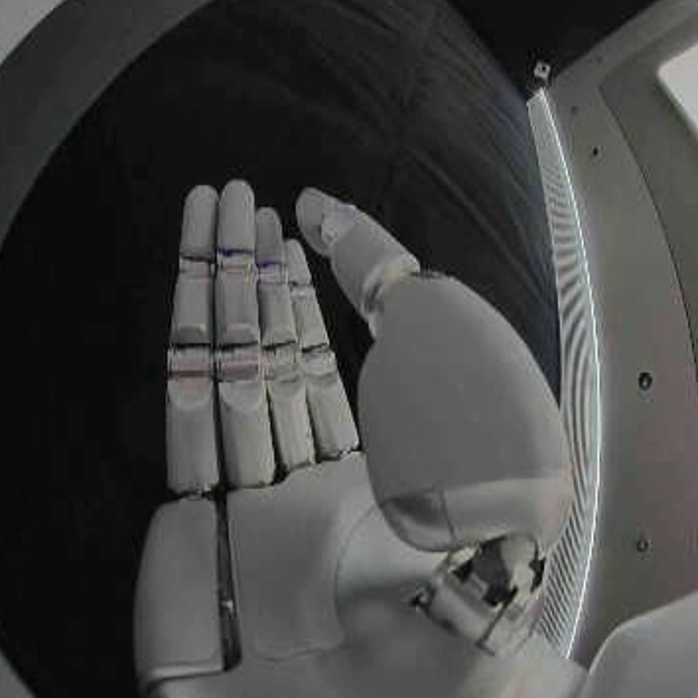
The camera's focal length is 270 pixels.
Looking through the camera, the point at x=582, y=271 is about 138 centimetres away.
Out of the point at x=434, y=156 and the point at x=560, y=239, the one further from the camera is the point at x=560, y=239.
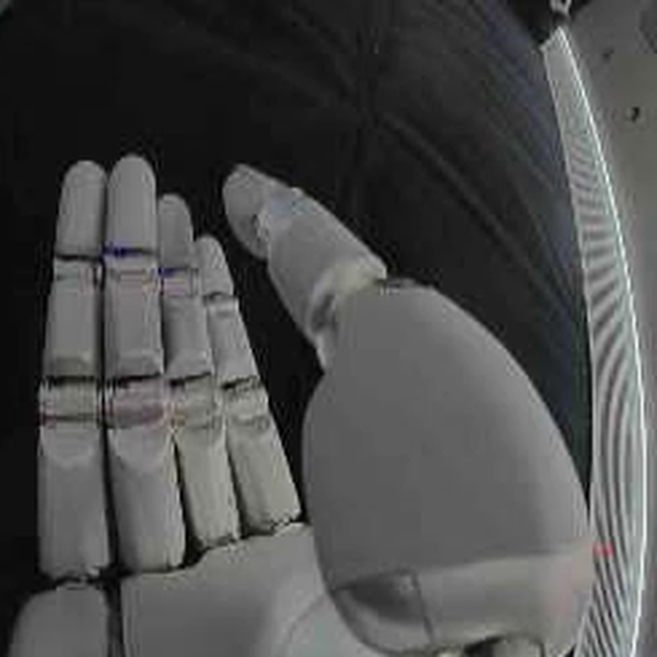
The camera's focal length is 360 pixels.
Looking through the camera, the point at x=537, y=312 is about 130 centimetres away.
Out of the point at x=416, y=54 and the point at x=607, y=135, the one further from the camera is the point at x=607, y=135.
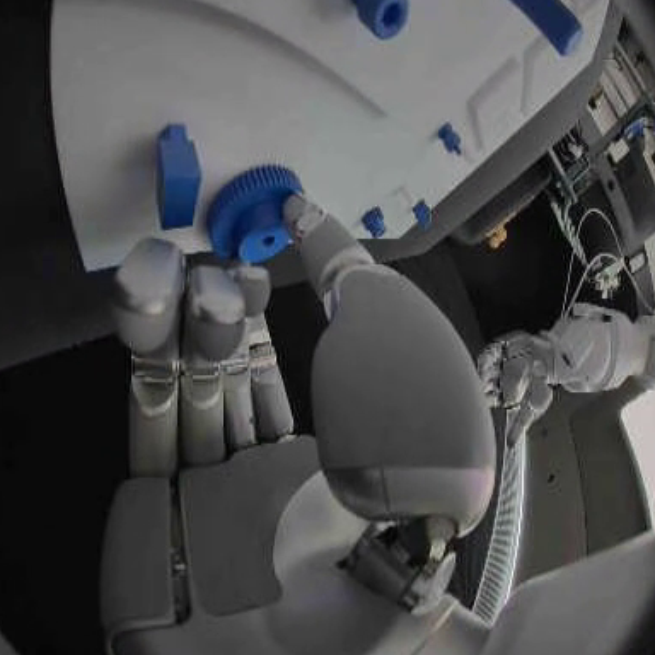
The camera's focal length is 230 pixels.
Looking through the camera, the point at x=268, y=226 is about 11 centimetres away.
Out of the point at x=435, y=227 and the point at x=179, y=159, the one further from the camera is the point at x=435, y=227.
